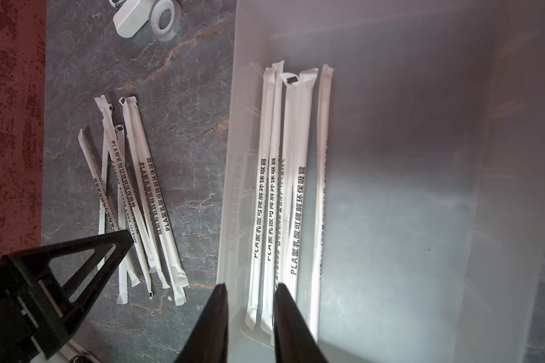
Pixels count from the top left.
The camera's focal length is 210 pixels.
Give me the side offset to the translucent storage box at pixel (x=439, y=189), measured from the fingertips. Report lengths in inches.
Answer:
Best guess: 5.4 inches right.
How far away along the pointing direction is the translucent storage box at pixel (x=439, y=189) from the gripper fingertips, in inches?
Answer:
Looks like 2.8 inches.
